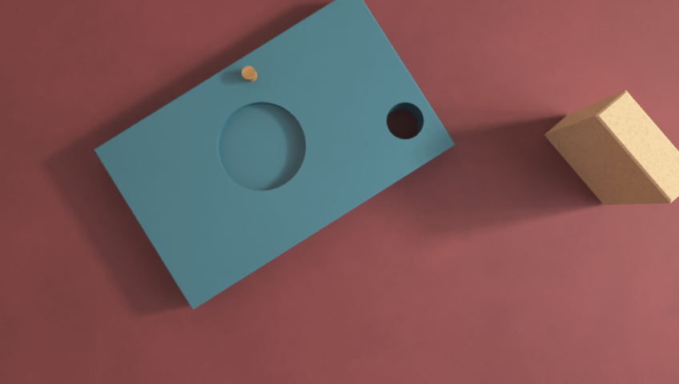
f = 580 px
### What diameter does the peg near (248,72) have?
6 mm

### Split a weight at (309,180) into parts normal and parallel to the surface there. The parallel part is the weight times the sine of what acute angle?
0°

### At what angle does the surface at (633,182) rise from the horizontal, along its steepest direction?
90°

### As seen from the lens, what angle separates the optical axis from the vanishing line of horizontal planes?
88°

